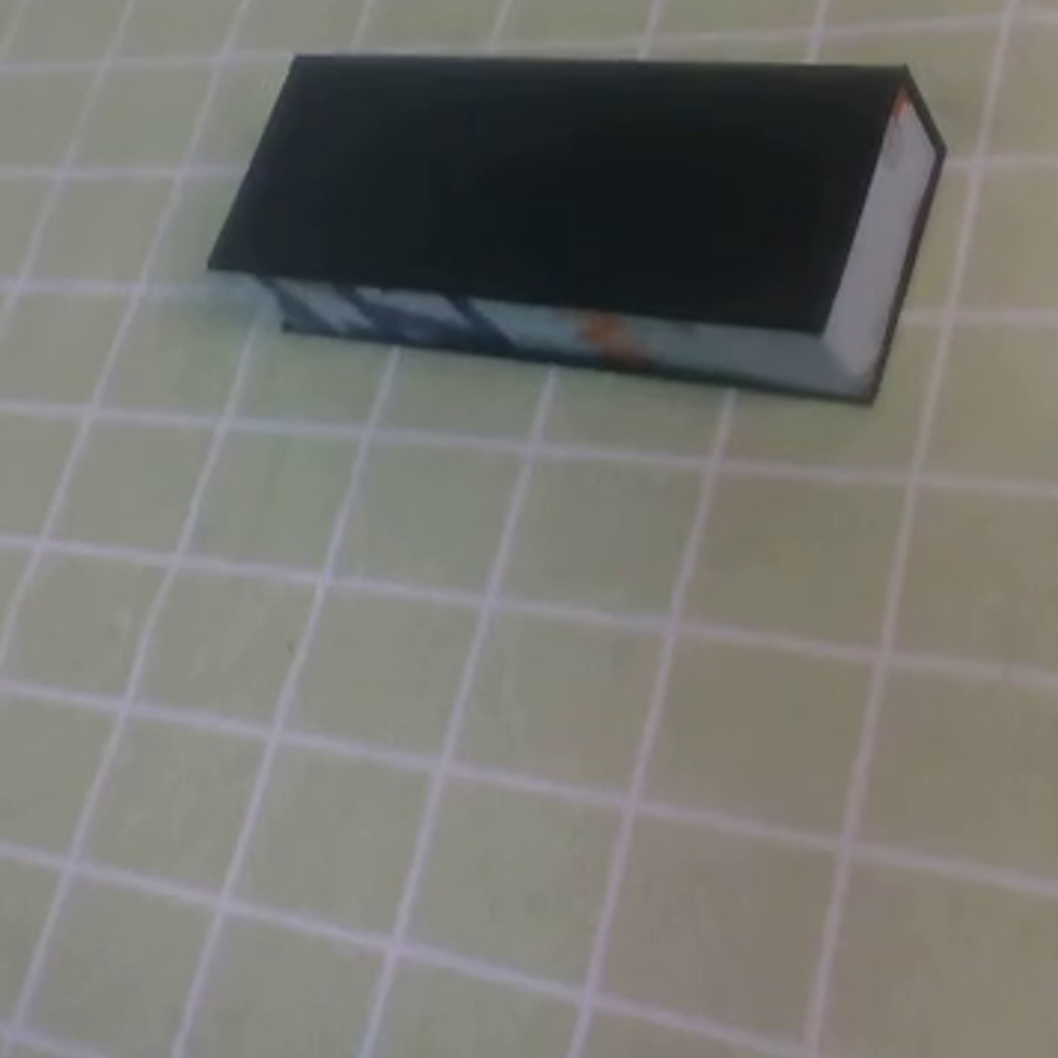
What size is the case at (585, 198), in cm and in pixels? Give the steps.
True span ≈ 17.4 cm
Opposite edges: (255, 158), (918, 240)
Apparent span = √((918 − 255)² + (240 − 158)²) = 668 px
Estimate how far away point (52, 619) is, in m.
0.48
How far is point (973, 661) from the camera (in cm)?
37.6
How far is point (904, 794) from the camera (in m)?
0.37
